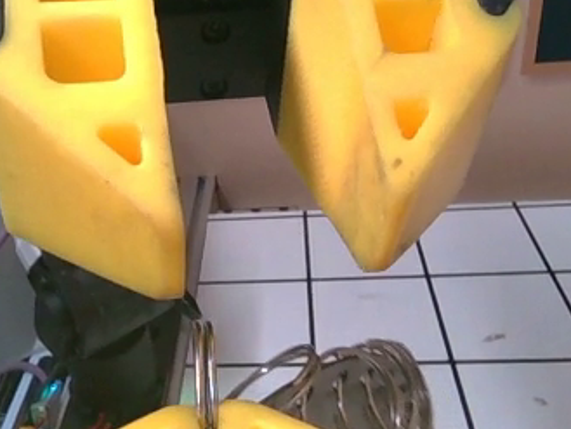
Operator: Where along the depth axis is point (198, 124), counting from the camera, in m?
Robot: Somewhere near 0.728 metres.
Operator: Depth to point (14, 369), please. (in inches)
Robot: I'd estimate 20.5 inches.
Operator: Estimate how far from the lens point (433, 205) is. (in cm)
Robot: About 9.7 centimetres.
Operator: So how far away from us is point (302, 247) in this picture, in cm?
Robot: It's 65.0 centimetres away.
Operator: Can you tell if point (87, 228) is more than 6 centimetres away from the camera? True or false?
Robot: True
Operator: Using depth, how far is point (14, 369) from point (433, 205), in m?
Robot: ~0.499 metres
